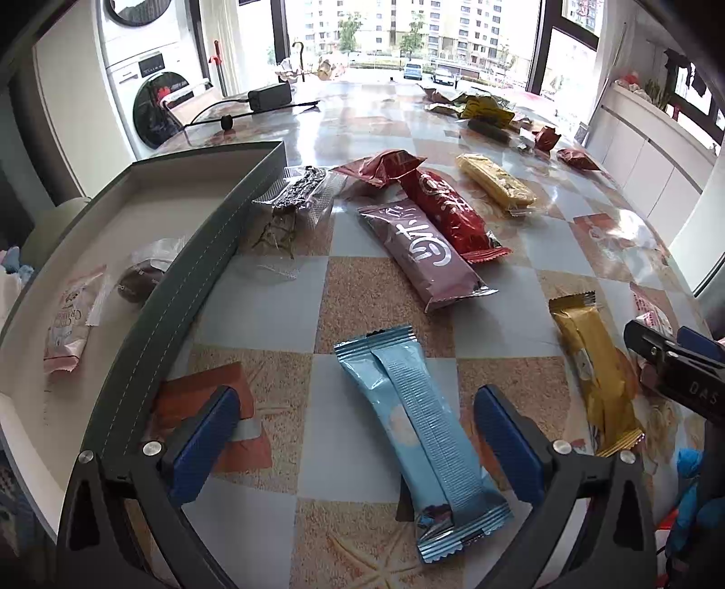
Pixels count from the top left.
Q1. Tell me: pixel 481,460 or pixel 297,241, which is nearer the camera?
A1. pixel 481,460

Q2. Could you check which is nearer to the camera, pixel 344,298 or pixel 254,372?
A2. pixel 254,372

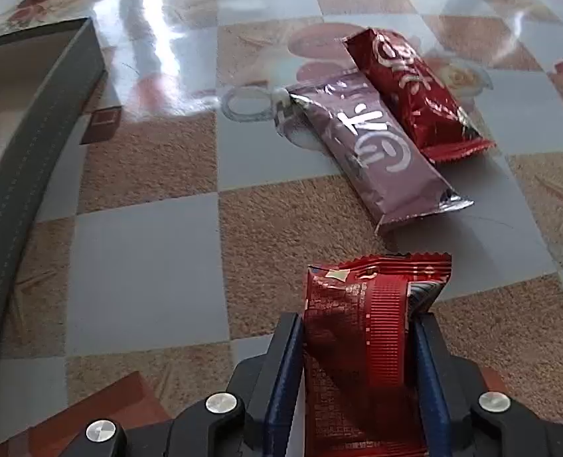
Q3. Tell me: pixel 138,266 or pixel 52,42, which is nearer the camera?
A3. pixel 138,266

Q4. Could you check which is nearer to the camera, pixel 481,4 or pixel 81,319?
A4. pixel 81,319

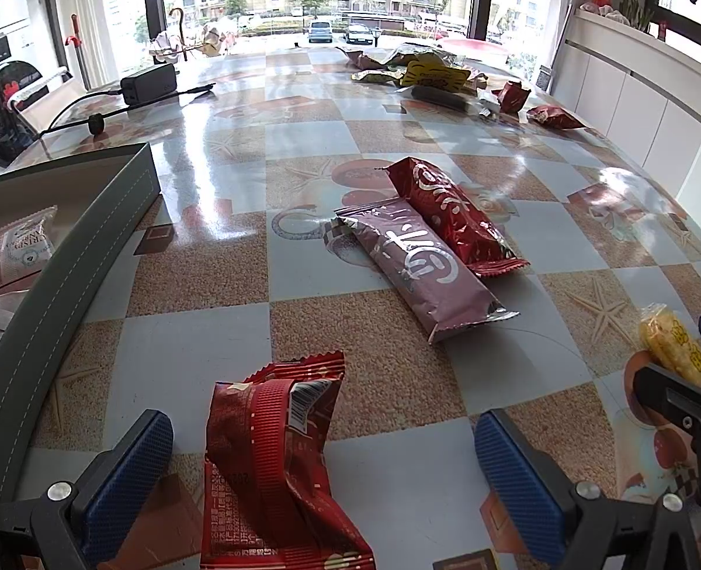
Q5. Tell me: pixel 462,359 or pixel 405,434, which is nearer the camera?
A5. pixel 405,434

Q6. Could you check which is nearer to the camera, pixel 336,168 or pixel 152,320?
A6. pixel 152,320

